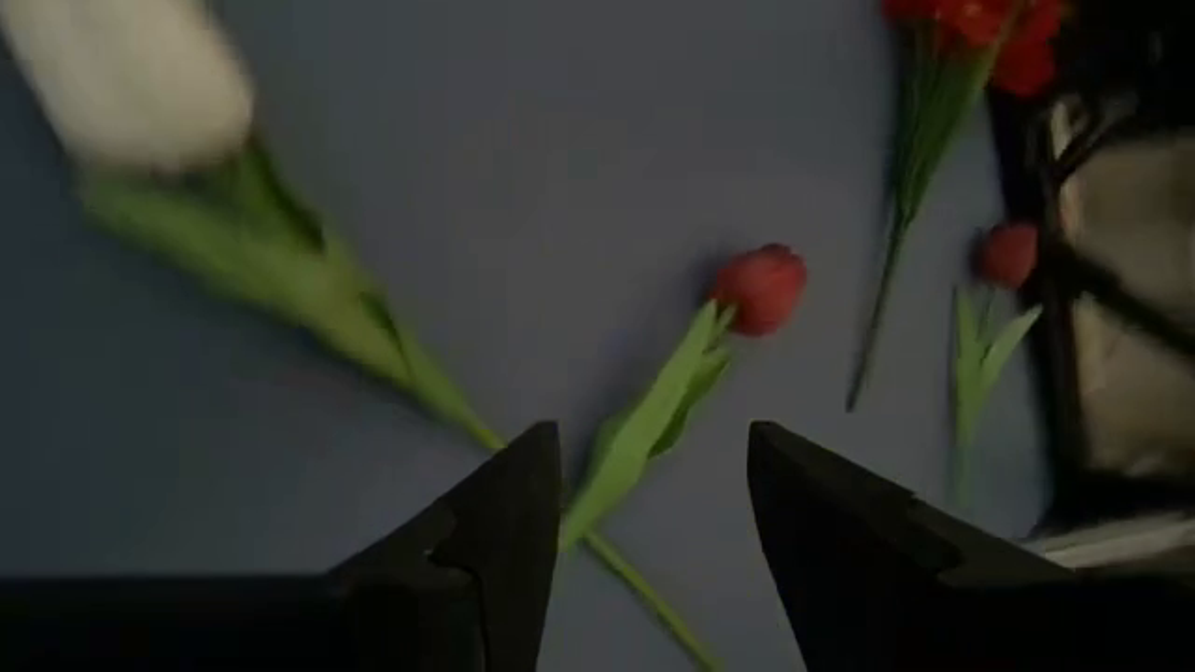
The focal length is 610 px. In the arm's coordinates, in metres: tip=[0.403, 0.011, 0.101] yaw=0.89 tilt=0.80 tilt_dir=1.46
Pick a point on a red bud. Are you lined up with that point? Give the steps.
Red bud: pixel (760, 290)
Where the gripper would land, going straight down: (427, 418)
Error right in the picture ≈ 0.121 m
Error up in the picture ≈ 0.045 m
Picture right, in the arm's axes = (cos(yaw), sin(yaw)) = (cos(0.89), sin(0.89)) = (0.629, 0.777)
Picture up, in the arm's axes = (-sin(yaw), cos(yaw)) = (-0.777, 0.629)
Move = error right · picture right + error up · picture up = 0.121 · (0.629, 0.777) + 0.045 · (-0.777, 0.629) = (0.041, 0.122) m
Goal = tip + move = (0.403, 0.011) + (0.041, 0.122) = (0.444, 0.133) m
Length of the move = √(0.041² + 0.122²) = 0.129 m
Lined up (within 0.02 m)? 0.129 ≥ 0.02, so no
